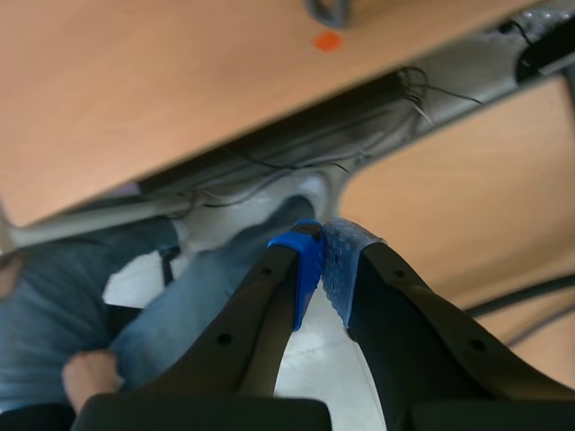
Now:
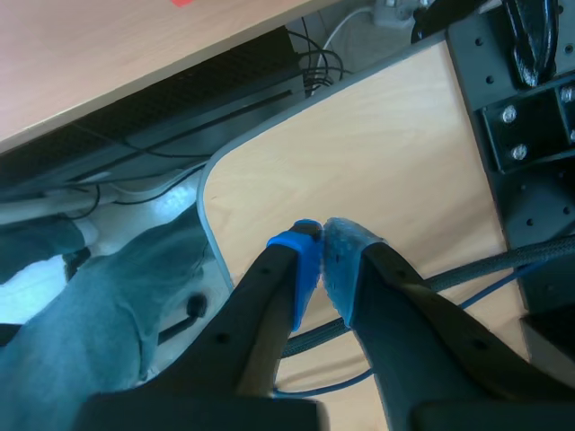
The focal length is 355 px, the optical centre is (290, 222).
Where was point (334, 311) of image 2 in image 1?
hidden
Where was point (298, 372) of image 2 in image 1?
hidden
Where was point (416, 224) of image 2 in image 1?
[527, 236]
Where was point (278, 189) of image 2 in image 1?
[403, 201]
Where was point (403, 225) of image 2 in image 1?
[515, 236]
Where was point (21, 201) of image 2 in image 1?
[140, 203]
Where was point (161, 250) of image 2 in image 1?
[258, 249]
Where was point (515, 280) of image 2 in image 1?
out of view
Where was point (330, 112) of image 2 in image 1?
[452, 138]
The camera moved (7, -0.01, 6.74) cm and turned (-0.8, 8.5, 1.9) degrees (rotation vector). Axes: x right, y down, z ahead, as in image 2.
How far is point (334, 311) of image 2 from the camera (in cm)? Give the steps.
In image 1: hidden, so can't triangulate
Depth ≈ 32.3 cm
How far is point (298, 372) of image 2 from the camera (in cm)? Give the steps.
In image 1: hidden, so can't triangulate
Depth ≈ 33.7 cm
